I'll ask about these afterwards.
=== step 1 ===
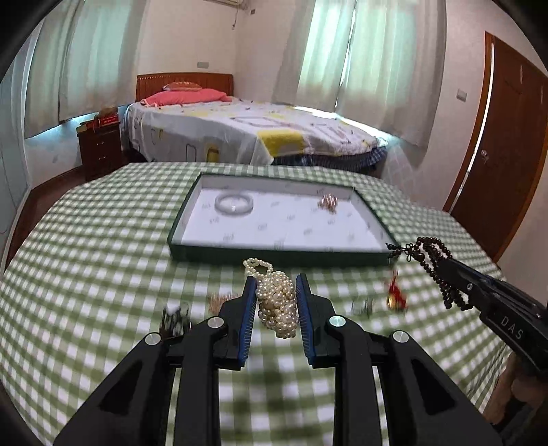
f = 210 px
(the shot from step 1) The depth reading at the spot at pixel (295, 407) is 0.133 m.
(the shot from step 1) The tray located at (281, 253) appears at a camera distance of 0.250 m.
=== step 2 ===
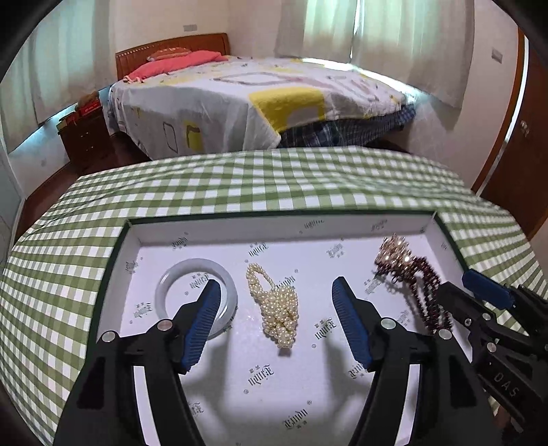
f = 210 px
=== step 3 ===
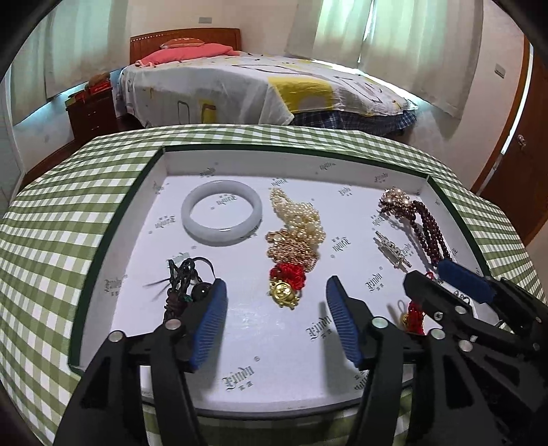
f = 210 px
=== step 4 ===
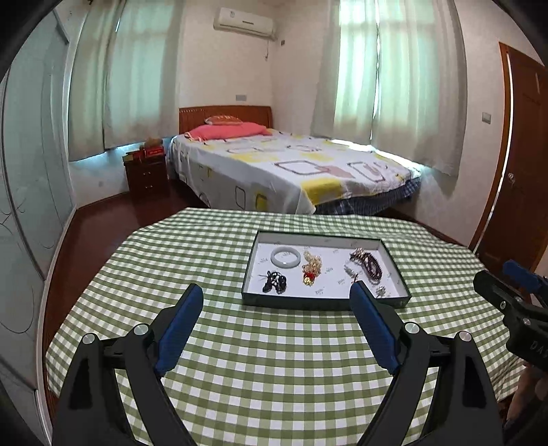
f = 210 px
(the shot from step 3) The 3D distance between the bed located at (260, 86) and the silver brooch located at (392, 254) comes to 0.400 m.
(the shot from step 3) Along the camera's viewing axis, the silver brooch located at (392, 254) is 0.165 m out.
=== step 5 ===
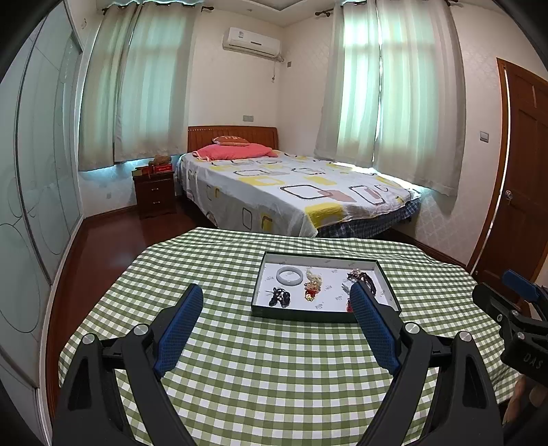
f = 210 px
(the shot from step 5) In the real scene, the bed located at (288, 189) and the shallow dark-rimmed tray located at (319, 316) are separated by 0.764 m, point to point.
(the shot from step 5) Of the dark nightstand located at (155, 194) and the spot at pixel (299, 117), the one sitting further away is the spot at pixel (299, 117).
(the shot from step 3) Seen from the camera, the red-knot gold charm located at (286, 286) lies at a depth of 0.134 m.
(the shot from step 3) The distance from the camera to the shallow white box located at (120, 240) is 0.123 m.
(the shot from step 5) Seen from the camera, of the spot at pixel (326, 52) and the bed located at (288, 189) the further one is the spot at pixel (326, 52).
